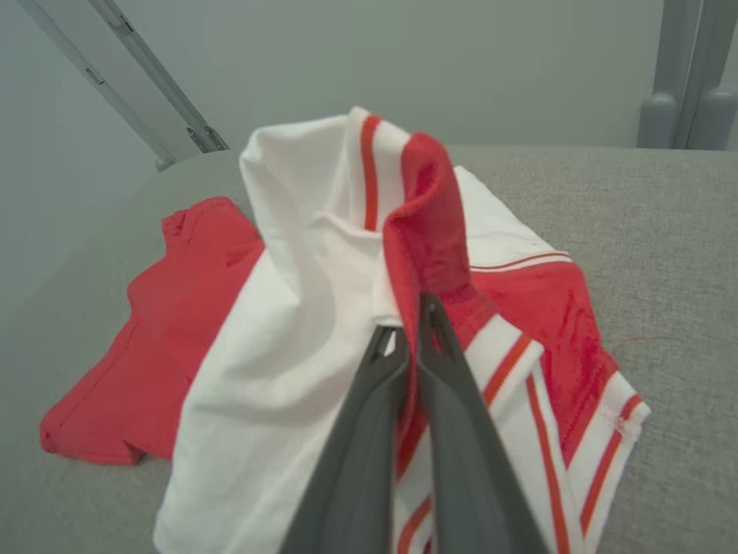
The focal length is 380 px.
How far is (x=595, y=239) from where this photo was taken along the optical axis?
194 mm

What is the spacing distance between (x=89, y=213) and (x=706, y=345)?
3.189 ft

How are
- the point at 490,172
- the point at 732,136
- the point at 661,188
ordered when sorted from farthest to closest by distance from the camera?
the point at 732,136, the point at 490,172, the point at 661,188

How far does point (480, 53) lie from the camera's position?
50.2cm

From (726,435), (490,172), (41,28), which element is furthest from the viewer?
(41,28)

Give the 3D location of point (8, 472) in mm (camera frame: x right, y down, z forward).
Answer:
(-247, 134, 265)

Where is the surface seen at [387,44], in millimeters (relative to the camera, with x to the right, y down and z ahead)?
(27, -347, 559)

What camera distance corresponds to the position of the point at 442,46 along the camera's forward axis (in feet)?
1.704

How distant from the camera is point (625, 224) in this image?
0.639 ft

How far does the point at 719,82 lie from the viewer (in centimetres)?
38.7

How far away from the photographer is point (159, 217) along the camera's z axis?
1.383 feet

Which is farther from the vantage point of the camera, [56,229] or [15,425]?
[56,229]

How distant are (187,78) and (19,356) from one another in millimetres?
702

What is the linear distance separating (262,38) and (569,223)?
0.664m

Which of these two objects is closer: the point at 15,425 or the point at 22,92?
the point at 15,425

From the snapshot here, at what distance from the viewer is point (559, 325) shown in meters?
0.159

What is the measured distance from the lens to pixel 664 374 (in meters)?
0.139

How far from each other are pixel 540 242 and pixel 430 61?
1.501ft

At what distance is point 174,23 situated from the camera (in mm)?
732

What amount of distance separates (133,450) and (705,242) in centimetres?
32.1

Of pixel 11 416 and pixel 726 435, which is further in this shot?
pixel 11 416

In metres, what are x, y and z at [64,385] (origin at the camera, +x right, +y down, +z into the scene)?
(-0.228, 0.081, 0.295)

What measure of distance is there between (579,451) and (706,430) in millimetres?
46
